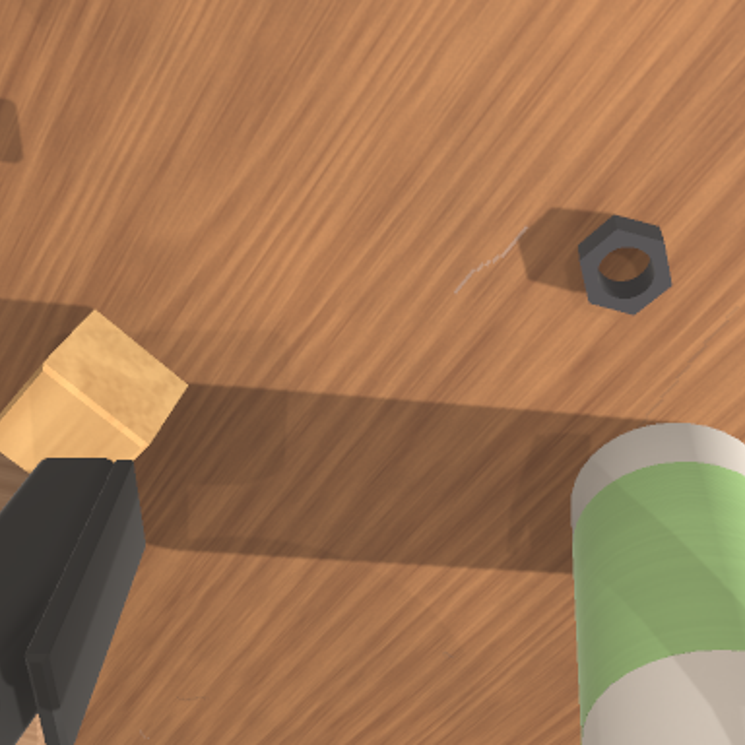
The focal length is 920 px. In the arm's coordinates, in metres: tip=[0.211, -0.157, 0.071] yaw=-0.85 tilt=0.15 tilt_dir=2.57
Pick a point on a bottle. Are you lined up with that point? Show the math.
Bottle: at (697, 602)
Going straight down, the gripper lands at: (504, 199)
Gap right in the image: about 0.036 m
Gap up in the image: about -0.049 m
Image right, in the arm's axes = (cos(yaw), sin(yaw)) = (cos(-0.85), sin(-0.85)) = (0.660, -0.751)
Image up, in the arm's axes = (-sin(yaw), cos(yaw)) = (0.751, 0.660)
Move = gap right * image right + gap up * image up = 0.036 * (0.660, -0.751) + (-0.049) * (0.751, 0.660) = (-0.013, -0.059) m
Goal = tip + move = (0.211, -0.157) + (-0.013, -0.059) = (0.198, -0.216) m
Distance to move = sqrt((-0.013)^2 + (-0.059)^2) = 0.060 m
Lined up (within 0.02 m)? 0.060 >= 0.02, so no
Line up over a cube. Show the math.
Cube: at (88, 400)
Going straight down, the gripper lands at: (504, 199)
Gap right in the image: about -0.081 m
Gap up in the image: about -0.038 m
Image right, in the arm's axes = (cos(yaw), sin(yaw)) = (cos(-0.85), sin(-0.85)) = (0.660, -0.751)
Image up, in the arm's axes = (-sin(yaw), cos(yaw)) = (0.751, 0.660)
Move = gap right * image right + gap up * image up = -0.081 * (0.660, -0.751) + (-0.038) * (0.751, 0.660) = (-0.082, 0.036) m
Goal = tip + move = (0.211, -0.157) + (-0.082, 0.036) = (0.129, -0.121) m
Distance to move = sqrt((-0.082)^2 + 0.036^2) = 0.090 m
Lined up before the move (within 0.02 m)? 0.090 >= 0.02, so no
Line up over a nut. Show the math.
Nut: at (641, 284)
Going straight down, the gripper lands at: (504, 199)
Gap right in the image: about 0.028 m
Gap up in the image: about -0.015 m
Image right, in the arm's axes = (cos(yaw), sin(yaw)) = (cos(-0.85), sin(-0.85)) = (0.660, -0.751)
Image up, in the arm's axes = (-sin(yaw), cos(yaw)) = (0.751, 0.660)
Move = gap right * image right + gap up * image up = 0.028 * (0.660, -0.751) + (-0.015) * (0.751, 0.660) = (0.007, -0.031) m
Goal = tip + move = (0.211, -0.157) + (0.007, -0.031) = (0.218, -0.188) m
Distance to move = sqrt(0.007^2 + (-0.031)^2) = 0.032 m
Lined up before the move (within 0.02 m)? 0.032 >= 0.02, so no
